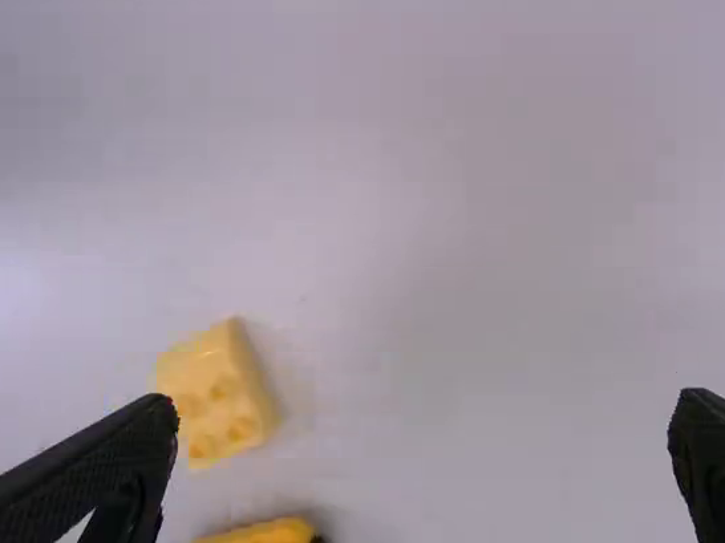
axial distance tip to the block at pixel (211, 377) (centimeters) = 7
L/R offset to the block at pixel (211, 377) (centimeters; use signs: + is right) = -8
